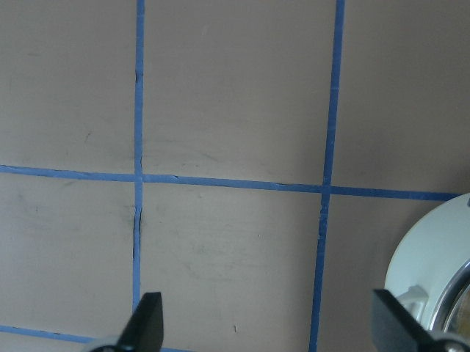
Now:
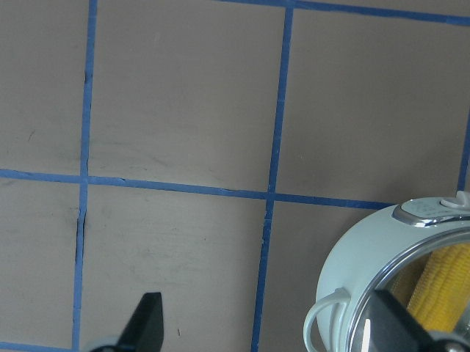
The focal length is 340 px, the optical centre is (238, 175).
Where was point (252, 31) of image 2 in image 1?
[302, 17]
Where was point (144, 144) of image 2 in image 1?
[195, 140]
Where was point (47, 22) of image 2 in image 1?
[98, 25]
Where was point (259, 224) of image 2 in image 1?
[315, 218]
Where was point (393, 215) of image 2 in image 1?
[468, 205]
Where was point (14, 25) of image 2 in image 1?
[68, 30]
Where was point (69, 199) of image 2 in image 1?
[125, 197]
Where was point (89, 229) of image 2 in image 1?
[144, 226]
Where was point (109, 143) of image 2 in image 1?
[161, 141]
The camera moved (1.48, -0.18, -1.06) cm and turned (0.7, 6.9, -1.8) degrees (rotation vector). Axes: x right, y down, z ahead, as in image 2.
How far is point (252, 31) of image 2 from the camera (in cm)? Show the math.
Same point in image 1: (302, 17)
Lens distortion: small
Corrected for the turn = (302, 17) rotated by (-0.7, -6.9, 1.8) degrees = (265, 26)
Disparity in x = 265 − 252 = 13 px
Pixels from centre = 265 − 238 = 27 px
Depth = (focal length × move right − pixels from centre × move ahead) / disparity = (340 × 1.48 − 27 × (-1.06)) / 13 = (503.2 − (-28.62)) / 13 = 531.82 / 13 = 40.9 cm
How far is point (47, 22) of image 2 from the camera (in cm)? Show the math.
Same point in image 1: (98, 25)
Lens distortion: small
Corrected for the turn = (98, 25) rotated by (-0.7, -6.9, 1.8) degrees = (53, 16)
Disparity in x = 53 − 47 = 6 px, too small to triangulate
Estimated depth ≈ 41.5 cm
